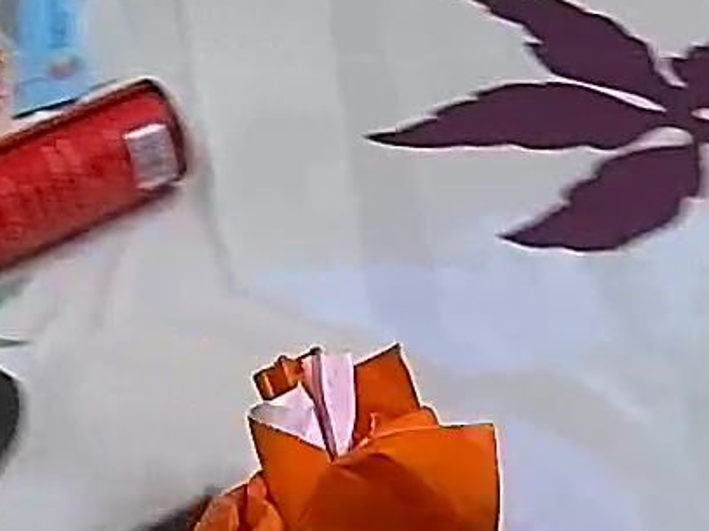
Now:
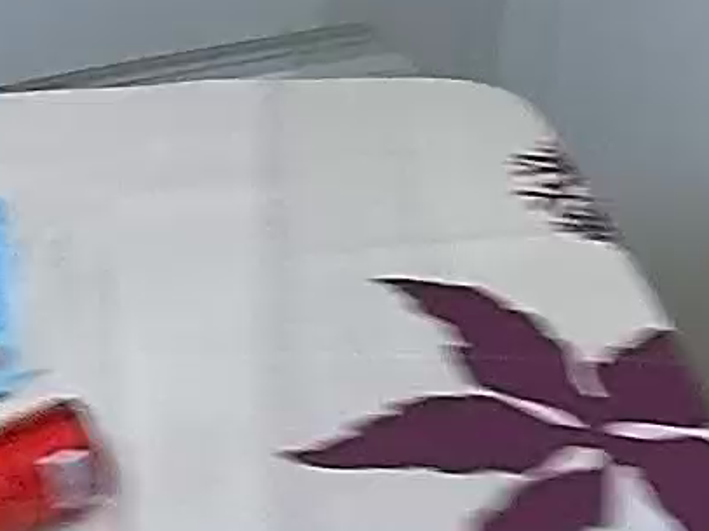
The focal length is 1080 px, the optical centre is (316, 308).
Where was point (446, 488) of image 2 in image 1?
[537, 162]
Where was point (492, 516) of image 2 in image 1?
[583, 185]
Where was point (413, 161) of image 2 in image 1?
out of view
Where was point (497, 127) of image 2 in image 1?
out of view
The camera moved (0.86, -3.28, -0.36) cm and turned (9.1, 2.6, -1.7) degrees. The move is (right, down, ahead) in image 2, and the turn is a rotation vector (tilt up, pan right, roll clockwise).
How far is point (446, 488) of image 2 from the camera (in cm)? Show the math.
Same point in image 1: (537, 162)
Lens distortion: small
Without the rotation = (537, 162) rotated by (-9.1, -2.6, 1.7) degrees = (486, 341)
Disparity in y = 341 - 488 = -147 px
Pixels from centre = 341 - 308 = 33 px
Depth = (focal length × move down - pixels from centre × move ahead) / disparity = (1080 × (-3.28) - 33 × (-0.36)) / (-147) = (-3542.4 - (-11.88)) / (-147) = -3530.52 / (-147) = 24.0 cm
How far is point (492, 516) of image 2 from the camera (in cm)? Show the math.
Same point in image 1: (583, 185)
Lens distortion: too large to triangulate
Depth by eye ≈ 22.5 cm
